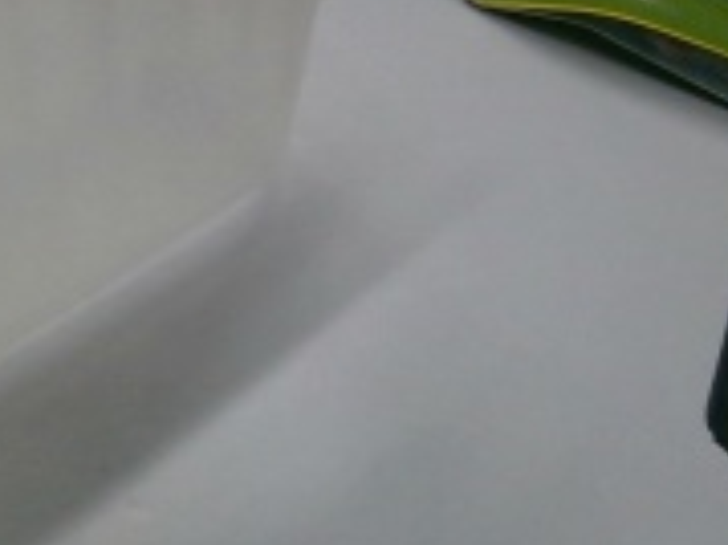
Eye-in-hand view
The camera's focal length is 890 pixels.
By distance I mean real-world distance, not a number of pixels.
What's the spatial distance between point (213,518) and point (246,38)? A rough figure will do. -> 3 inches
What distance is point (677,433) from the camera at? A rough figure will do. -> 7 inches
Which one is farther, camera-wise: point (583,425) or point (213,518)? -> point (583,425)
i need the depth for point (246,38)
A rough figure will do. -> 6 inches
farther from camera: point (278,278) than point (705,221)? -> nope
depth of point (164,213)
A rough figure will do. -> 7 inches
